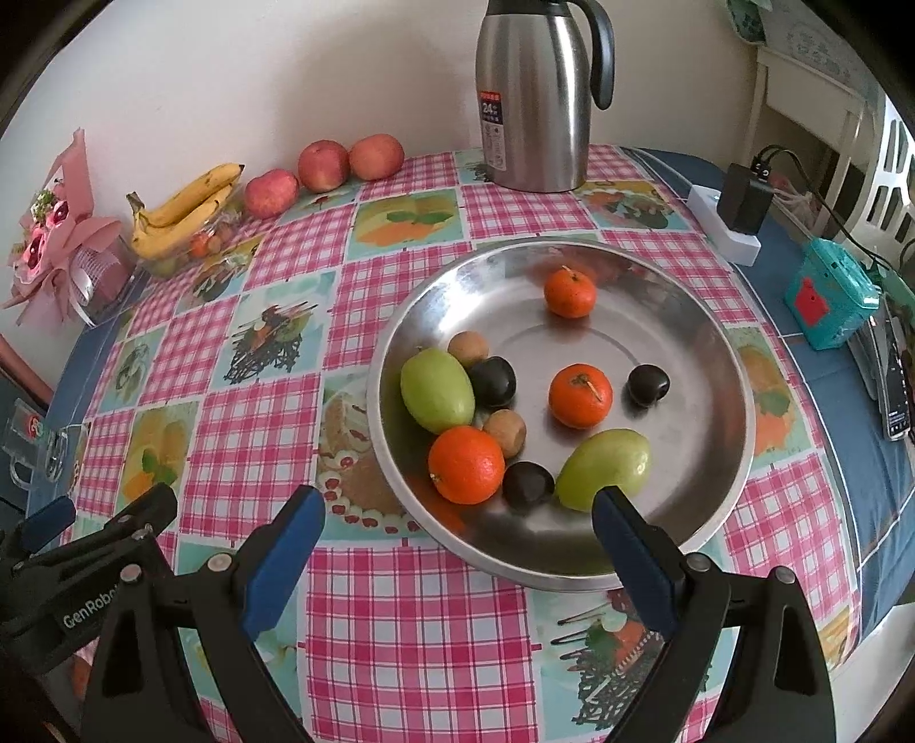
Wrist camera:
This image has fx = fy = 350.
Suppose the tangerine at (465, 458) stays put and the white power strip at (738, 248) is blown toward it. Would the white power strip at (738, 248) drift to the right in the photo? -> No.
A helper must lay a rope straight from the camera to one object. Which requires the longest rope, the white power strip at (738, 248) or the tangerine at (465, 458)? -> The white power strip.
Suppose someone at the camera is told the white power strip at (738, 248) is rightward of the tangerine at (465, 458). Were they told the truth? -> Yes.
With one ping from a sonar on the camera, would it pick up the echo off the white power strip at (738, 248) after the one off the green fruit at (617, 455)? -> Yes.
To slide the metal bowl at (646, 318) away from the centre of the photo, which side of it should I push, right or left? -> Left.
